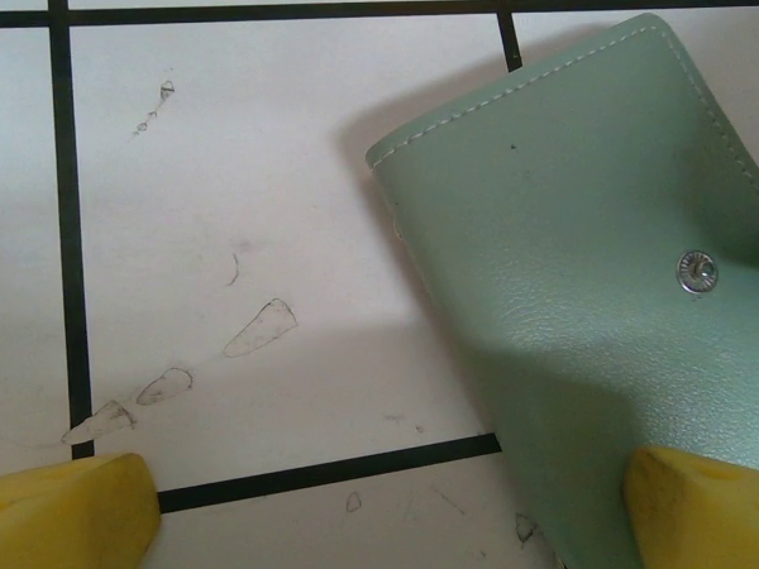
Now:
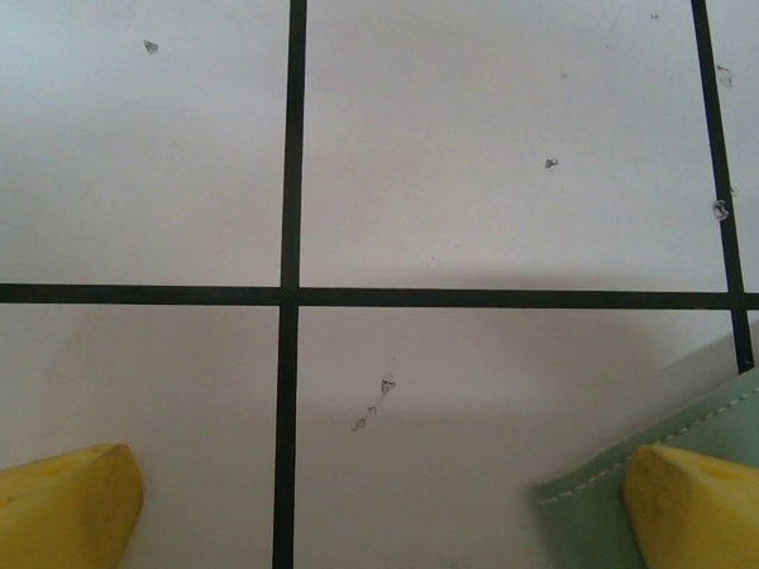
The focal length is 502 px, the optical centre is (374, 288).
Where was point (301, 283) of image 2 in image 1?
[70, 5]
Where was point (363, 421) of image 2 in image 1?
[144, 125]
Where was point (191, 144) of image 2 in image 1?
out of view
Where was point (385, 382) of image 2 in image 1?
[164, 89]
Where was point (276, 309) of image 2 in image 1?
[45, 29]
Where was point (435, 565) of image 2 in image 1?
[227, 245]
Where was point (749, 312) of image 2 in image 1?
[514, 15]
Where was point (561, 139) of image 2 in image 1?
out of view
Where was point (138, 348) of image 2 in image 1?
out of view
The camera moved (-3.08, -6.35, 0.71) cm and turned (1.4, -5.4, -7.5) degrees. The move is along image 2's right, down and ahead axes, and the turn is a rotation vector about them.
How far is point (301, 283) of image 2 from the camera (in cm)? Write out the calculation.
Match in image 1: (70, 5)
Lens distortion: small
Corrected for the turn = (70, 5) rotated by (-1.4, 5.4, 7.5) degrees = (170, 2)
Parallax in y = 2 - 283 = -281 px
Pixels from centre = 2 - 288 = -286 px
Depth = (focal length * move down - pixels from centre * move ahead) / parallax = (502 * (-6.35) - (-286) * 0.71) / (-281) = (-3187.7 - (-203.06)) / (-281) = -2984.64 / (-281) = 10.6 cm
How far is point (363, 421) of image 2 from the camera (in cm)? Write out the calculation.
Match in image 1: (144, 125)
Lens distortion: small
Corrected for the turn = (144, 125) rotated by (-1.4, 5.4, 7.5) degrees = (222, 120)
Parallax in y = 120 - 421 = -301 px
Pixels from centre = 120 - 288 = -168 px
Depth = (focal length * move down - pixels from centre * move ahead) / parallax = (502 * (-6.35) - (-168) * 0.71) / (-301) = (-3187.7 - (-119.28)) / (-301) = -3068.42 / (-301) = 10.2 cm
